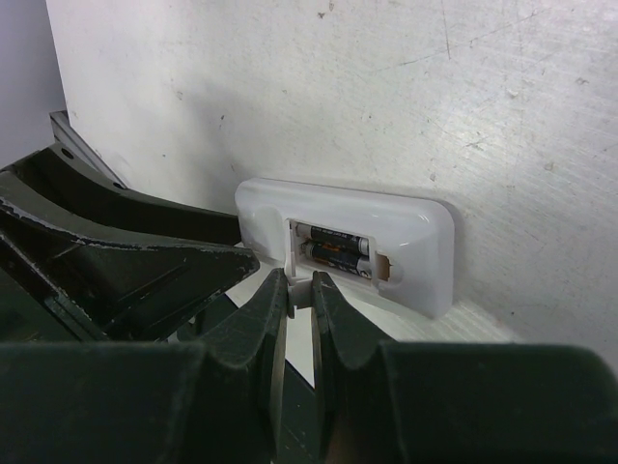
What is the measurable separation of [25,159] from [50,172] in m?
0.012

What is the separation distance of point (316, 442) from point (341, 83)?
0.243 m

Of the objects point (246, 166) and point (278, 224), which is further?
point (246, 166)

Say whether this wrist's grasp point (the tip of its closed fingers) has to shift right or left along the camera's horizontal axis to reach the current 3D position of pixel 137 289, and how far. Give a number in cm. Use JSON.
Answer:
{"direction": "left", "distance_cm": 8.0}

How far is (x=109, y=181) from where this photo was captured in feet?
0.734

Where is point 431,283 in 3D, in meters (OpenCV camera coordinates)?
(0.046, 0.020, 0.142)

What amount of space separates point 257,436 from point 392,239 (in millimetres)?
94

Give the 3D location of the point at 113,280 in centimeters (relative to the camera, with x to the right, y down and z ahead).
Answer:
(-9.3, 2.4, 18.1)

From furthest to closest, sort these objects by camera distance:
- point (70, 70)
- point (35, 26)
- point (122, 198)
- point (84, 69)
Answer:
point (35, 26), point (70, 70), point (84, 69), point (122, 198)

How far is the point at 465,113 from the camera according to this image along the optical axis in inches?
5.10

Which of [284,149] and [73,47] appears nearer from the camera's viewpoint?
[284,149]

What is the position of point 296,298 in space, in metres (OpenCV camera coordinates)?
(-0.004, 0.025, 0.144)

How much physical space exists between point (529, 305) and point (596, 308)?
0.019 meters

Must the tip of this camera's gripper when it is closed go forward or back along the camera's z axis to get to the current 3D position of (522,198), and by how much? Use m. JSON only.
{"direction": "back", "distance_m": 0.025}

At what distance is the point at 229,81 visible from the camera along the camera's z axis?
21.9 centimetres

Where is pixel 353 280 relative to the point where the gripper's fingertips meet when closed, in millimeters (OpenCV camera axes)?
(24, 3, 18)

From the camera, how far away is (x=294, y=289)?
0.144m

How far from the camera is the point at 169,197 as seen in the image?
33.0 centimetres

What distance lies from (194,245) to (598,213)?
0.161m

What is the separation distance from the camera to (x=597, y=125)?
105 mm

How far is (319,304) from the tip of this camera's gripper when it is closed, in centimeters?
4.5

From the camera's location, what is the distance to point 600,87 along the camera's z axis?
102 mm

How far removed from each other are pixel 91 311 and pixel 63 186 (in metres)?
0.077

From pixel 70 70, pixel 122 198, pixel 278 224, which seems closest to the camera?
pixel 278 224

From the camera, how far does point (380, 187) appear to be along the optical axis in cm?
16.5

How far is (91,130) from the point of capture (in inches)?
17.01
